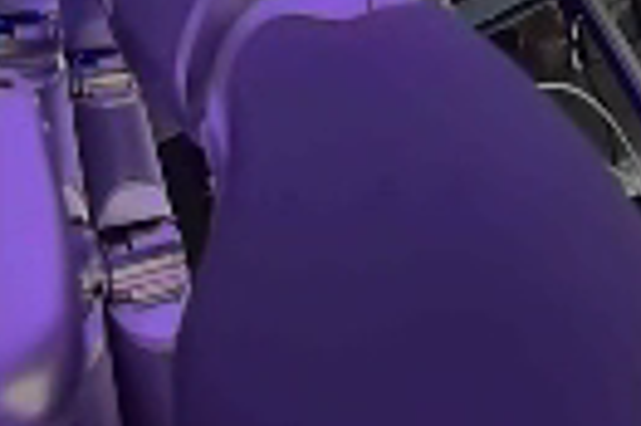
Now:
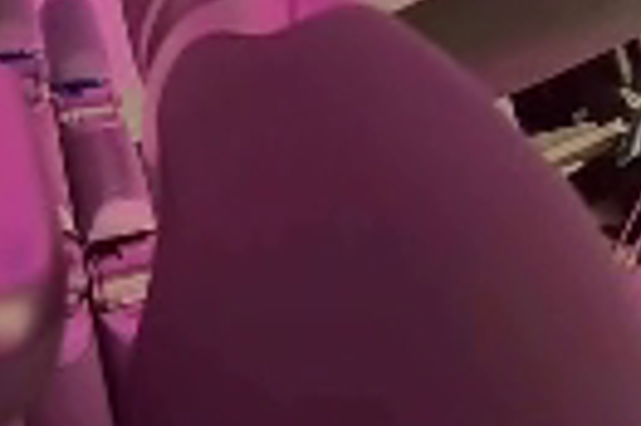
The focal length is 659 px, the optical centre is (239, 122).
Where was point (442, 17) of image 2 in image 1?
hidden
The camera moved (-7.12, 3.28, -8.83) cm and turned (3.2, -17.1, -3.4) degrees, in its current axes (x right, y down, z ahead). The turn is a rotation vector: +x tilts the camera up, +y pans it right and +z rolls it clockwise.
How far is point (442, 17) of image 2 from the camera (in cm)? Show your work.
Match in image 1: hidden, so can't triangulate
Depth ≈ 39.4 cm
